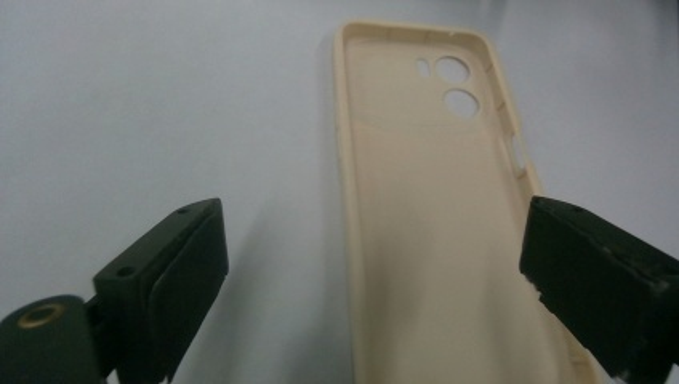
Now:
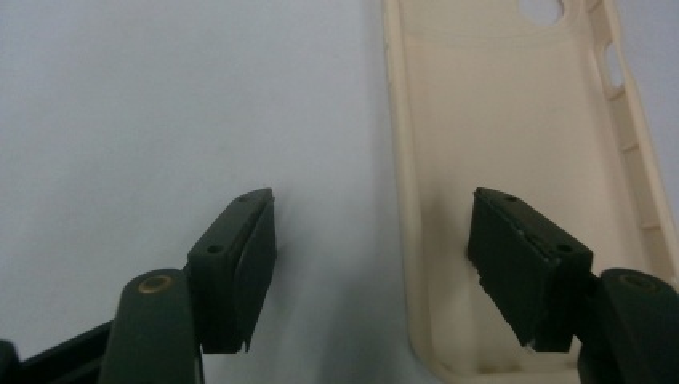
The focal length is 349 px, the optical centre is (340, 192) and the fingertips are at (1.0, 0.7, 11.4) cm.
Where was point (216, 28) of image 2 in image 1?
[189, 105]
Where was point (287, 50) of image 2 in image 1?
[252, 128]
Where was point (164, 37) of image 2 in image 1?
[139, 109]
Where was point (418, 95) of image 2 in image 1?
[364, 170]
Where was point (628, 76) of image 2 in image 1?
[528, 160]
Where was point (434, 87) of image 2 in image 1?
[377, 164]
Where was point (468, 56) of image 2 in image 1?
[405, 139]
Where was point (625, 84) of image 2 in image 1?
[526, 166]
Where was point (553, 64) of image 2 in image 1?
[472, 149]
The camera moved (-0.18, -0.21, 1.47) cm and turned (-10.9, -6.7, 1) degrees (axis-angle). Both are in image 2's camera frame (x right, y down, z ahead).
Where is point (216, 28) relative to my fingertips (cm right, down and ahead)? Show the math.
Match in image 1: (189, 105)
Lens distortion: small, but the shift is too small to rely on once the turn is undone
Depth by eye ≈ 12.4 cm
Right of the camera = (x - centre x) · depth / focal length = (216 - 340) · 12.4 / 349 = -4.4 cm
Down from the camera = (y - centre y) · depth / focal length = (28 - 192) · 12.4 / 349 = -5.8 cm
From the fingertips = (right, down, depth) - fingertips = (-4.4, -5.8, 12.4) - (1.0, 0.7, 11.4) = (-5.4, -6.5, 1.0) cm
If I closed now, would that point be between the fingertips? no
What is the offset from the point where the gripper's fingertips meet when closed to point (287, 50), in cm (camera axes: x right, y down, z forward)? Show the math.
Match in image 1: (252, 128)
Lens distortion: small
Without the rotation = (252, 128) rotated by (10.9, 6.7, -1) degrees = (289, 60)
Disparity in y = 60 - 50 = 10 px
Pixels from centre = 60 - 192 = -132 px
Depth = (focal length · move down - pixels from centre · move ahead) / disparity = (349 · (-0.21) - (-132) · 1.47) / 10 = (-73.29 - (-194.04)) / 10 = 120.75 / 10 = 12.1 cm
Right of the camera = (x - centre x) · depth / focal length = (287 - 340) · 12.1 / 349 = -1.8 cm
Down from the camera = (y - centre y) · depth / focal length = (50 - 192) · 12.1 / 349 = -4.9 cm
From the fingertips = (right, down, depth) - fingertips = (-1.8, -4.9, 12.1) - (1.0, 0.7, 11.4) = (-2.8, -5.6, 0.7) cm
If I closed now, would that point be between the fingertips? no
